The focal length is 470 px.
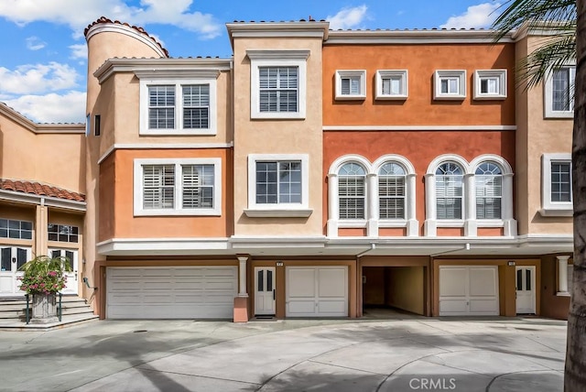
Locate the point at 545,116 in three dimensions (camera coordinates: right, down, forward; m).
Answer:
(7.97, -2.50, 14.73)

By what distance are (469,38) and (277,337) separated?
449 inches

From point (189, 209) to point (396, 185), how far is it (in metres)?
6.85

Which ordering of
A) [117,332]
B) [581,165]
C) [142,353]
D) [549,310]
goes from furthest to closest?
[549,310]
[117,332]
[142,353]
[581,165]

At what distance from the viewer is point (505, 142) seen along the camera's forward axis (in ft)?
50.8

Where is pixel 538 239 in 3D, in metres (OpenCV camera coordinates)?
(7.64, 1.35, 14.48)

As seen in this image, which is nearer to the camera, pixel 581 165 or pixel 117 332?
pixel 581 165

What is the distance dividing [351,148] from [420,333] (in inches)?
243

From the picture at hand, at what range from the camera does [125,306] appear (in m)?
17.6

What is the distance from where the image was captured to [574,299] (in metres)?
2.72

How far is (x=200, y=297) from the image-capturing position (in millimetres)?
17547

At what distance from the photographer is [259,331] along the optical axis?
1433 centimetres

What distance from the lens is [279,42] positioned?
15125 mm

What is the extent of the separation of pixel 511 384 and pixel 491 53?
11.2 meters

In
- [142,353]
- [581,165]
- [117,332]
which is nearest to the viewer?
[581,165]

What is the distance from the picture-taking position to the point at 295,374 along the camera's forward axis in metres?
8.94

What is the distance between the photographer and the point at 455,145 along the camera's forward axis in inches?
609

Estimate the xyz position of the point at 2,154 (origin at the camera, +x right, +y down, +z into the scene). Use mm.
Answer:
(-10989, -1575, 17609)

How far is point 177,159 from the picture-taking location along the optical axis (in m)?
15.5

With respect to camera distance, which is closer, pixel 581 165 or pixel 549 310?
pixel 581 165

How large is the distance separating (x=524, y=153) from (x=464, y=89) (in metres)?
2.82

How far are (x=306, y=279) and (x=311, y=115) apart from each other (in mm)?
6441

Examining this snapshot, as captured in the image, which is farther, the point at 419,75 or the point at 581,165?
the point at 419,75
